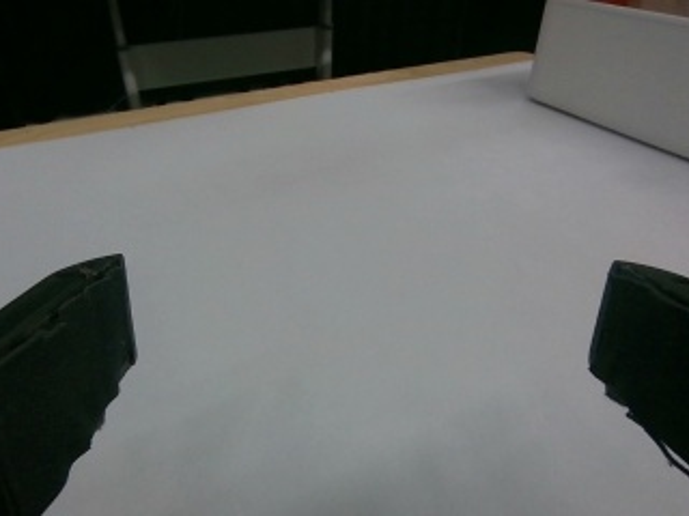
Along the camera's viewing axis, point (457, 69) is 24 inches out.
The range offset of point (515, 102) beyond point (93, 201) is 7 inches.
Along the camera's viewing axis, point (141, 373) is 7 inches out.
From the lens, point (563, 474) is about 7 inches away.
The actual distance between point (457, 69) and point (563, 474) is close to 22 inches.
